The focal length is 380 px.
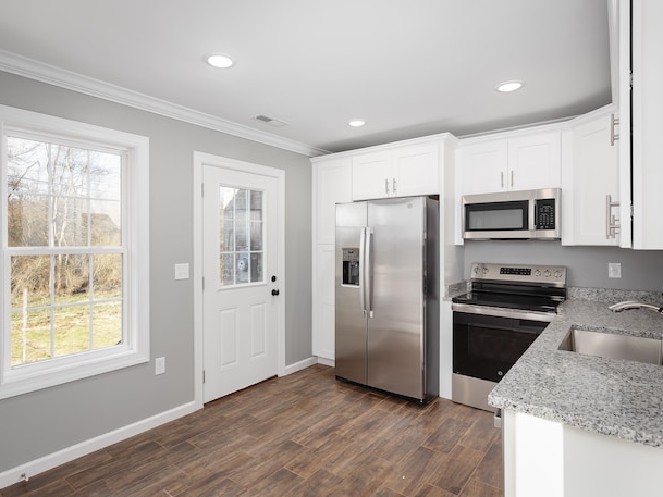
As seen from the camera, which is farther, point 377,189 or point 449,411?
point 377,189

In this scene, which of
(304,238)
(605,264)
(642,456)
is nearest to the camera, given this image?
(642,456)

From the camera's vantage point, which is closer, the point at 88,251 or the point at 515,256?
the point at 88,251

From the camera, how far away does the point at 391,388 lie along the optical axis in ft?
10.9

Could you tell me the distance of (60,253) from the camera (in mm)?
2397

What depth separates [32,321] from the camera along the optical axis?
7.55 ft

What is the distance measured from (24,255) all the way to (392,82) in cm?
250

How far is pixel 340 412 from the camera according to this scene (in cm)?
304

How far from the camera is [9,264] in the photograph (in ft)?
7.08

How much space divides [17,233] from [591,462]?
9.53ft

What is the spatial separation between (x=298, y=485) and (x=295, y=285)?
82.6 inches

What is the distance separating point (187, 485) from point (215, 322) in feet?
4.42

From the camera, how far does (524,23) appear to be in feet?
5.91

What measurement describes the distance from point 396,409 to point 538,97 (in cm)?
261

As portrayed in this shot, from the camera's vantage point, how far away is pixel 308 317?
164 inches

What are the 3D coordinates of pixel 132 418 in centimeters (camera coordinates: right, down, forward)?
(-141, 120, 266)

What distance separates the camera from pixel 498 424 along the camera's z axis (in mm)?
1373

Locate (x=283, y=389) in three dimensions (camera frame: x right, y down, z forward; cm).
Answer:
(-44, 131, 349)

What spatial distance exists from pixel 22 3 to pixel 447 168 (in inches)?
116

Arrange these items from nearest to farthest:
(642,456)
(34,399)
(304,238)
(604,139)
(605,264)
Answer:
(642,456) < (34,399) < (604,139) < (605,264) < (304,238)

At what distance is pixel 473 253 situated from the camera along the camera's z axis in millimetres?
3714

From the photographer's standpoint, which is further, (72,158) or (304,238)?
(304,238)

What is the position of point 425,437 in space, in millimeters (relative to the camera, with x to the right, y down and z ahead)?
(654, 1324, 2656)
